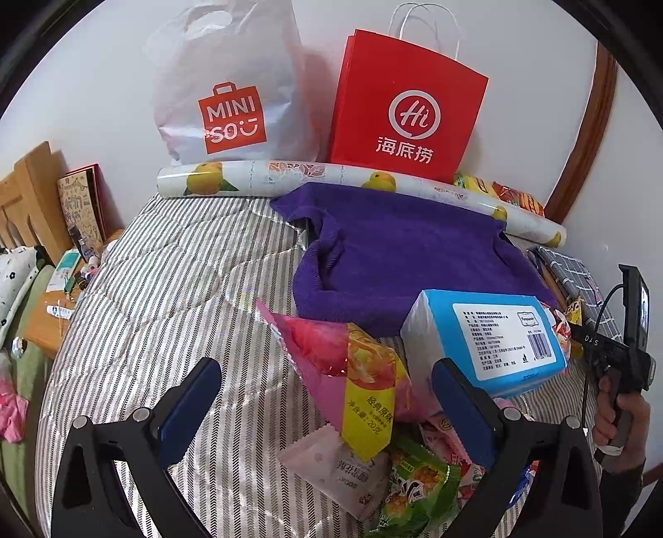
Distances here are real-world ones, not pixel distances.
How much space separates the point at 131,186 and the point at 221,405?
0.599m

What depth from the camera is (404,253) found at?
0.306 metres

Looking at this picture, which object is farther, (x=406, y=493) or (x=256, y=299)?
(x=256, y=299)

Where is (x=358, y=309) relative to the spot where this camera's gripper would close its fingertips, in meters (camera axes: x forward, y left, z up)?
(0.066, -0.025, 0.019)

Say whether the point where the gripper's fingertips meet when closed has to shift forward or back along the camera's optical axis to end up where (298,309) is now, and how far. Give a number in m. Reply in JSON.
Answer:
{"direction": "forward", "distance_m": 0.069}

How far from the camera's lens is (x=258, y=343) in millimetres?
201

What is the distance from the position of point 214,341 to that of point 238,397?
0.175 ft

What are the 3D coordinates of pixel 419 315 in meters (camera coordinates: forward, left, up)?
(0.188, -0.072, -0.021)

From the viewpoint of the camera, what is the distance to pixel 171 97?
0.234 meters

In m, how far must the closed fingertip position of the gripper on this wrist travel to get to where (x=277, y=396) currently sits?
0.072

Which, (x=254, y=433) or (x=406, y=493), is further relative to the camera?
(x=254, y=433)

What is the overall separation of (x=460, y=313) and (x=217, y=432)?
197mm

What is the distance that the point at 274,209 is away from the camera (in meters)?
0.328

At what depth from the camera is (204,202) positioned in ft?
1.074

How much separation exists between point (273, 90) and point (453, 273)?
0.335 meters

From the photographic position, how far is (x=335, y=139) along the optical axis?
0.349m

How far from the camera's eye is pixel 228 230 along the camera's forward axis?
0.962 feet

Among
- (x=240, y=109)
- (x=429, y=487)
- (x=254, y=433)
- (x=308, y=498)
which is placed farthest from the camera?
(x=240, y=109)

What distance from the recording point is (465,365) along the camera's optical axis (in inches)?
5.69

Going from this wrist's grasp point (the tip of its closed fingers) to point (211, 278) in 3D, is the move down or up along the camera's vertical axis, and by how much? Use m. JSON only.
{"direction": "up", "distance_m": 0.045}

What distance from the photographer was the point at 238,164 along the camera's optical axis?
30.9cm

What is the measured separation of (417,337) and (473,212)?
0.997ft

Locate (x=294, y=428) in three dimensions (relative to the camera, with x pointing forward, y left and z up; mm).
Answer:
(159, 23, -99)

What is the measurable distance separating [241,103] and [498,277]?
435mm

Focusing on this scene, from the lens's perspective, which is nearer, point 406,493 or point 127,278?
point 406,493

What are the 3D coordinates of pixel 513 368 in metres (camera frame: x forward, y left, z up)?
(0.146, -0.139, -0.060)

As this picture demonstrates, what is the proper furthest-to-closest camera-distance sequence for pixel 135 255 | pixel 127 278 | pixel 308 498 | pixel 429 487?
pixel 135 255 > pixel 127 278 > pixel 308 498 > pixel 429 487
